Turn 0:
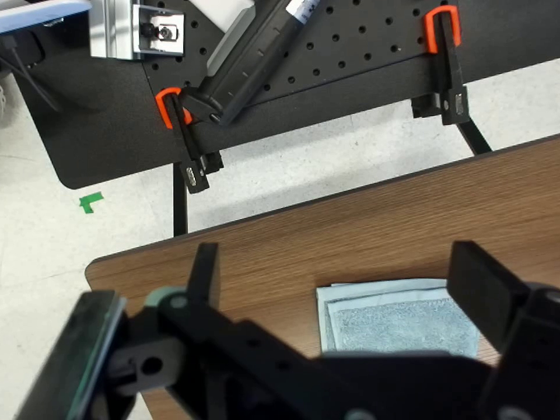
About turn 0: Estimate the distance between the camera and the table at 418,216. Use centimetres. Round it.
I'd say 49 centimeters.
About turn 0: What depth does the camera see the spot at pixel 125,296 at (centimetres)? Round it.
It's about 53 centimeters away.
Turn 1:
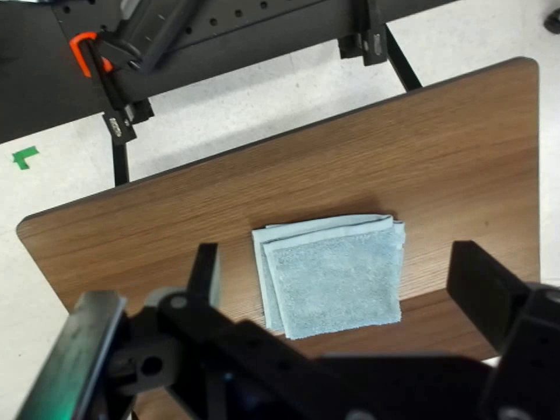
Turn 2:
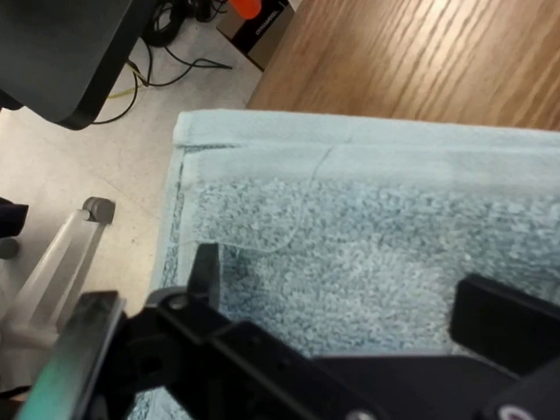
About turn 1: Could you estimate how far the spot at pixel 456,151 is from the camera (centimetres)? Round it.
Close to 52 centimeters.
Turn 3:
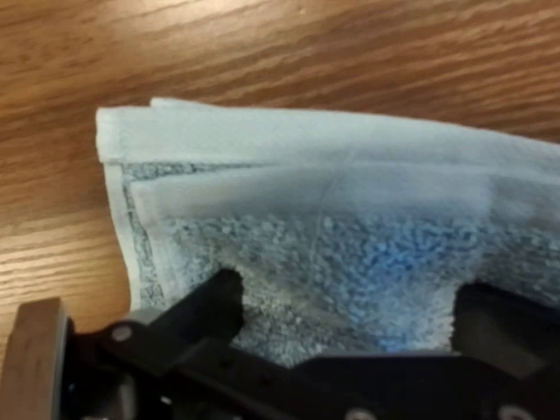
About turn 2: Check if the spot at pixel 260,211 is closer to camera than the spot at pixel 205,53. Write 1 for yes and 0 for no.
1
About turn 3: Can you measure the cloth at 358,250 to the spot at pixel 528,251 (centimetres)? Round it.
Just about 5 centimeters.
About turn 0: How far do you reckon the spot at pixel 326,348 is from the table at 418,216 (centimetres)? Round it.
Best guess: 20 centimeters.
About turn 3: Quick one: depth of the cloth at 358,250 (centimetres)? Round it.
Maybe 14 centimeters.
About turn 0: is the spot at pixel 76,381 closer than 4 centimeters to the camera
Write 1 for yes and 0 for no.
0
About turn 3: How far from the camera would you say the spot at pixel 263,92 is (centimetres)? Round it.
Looks like 13 centimeters.
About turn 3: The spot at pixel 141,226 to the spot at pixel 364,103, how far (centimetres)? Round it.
9 centimeters or so.
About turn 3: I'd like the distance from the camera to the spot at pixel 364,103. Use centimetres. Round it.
I'd estimate 13 centimeters.
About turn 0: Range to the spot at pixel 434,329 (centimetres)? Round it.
About 52 centimeters from the camera.
